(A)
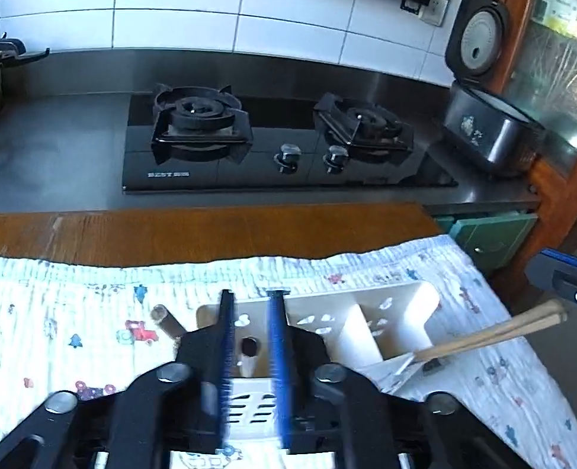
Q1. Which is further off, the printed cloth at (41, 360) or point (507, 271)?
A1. Point (507, 271) lies farther out.

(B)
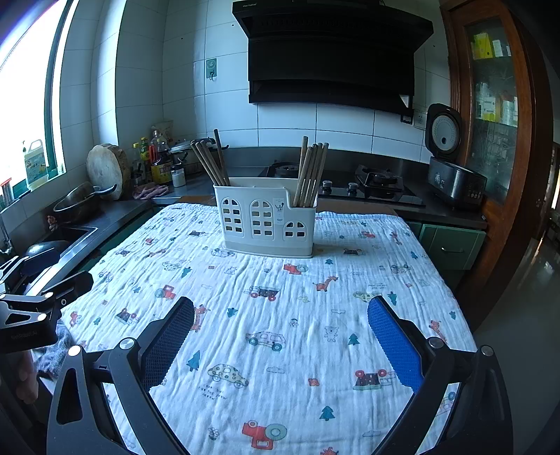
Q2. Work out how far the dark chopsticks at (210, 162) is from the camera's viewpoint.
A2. Close to 346 mm.

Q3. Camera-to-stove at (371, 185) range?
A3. The depth is 883 mm.

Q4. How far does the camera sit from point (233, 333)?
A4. It's about 274 mm away.

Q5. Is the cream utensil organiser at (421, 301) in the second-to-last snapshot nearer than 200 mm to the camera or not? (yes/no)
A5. No.

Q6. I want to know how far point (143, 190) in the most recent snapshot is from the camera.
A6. 820 mm or so.

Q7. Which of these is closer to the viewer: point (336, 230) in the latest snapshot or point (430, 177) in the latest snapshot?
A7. Pretty sure it's point (336, 230) in the latest snapshot.

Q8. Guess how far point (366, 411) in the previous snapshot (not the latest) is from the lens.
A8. Roughly 69 mm.

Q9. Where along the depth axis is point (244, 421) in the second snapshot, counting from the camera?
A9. Looks like 167 mm.

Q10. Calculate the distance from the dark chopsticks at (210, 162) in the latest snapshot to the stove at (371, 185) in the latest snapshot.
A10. It comes to 762 mm.

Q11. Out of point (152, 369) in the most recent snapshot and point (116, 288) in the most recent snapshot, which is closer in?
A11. It looks like point (152, 369) in the most recent snapshot is nearer.

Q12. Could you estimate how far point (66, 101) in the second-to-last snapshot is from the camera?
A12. Its depth is about 749 mm.

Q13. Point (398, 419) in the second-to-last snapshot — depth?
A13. Around 73 mm.

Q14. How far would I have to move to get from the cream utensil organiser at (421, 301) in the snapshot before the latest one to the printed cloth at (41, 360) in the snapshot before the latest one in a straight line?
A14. That's roughly 369 mm.

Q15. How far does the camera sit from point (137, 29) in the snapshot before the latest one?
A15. Point (137, 29) in the snapshot before the latest one sits about 765 mm away.

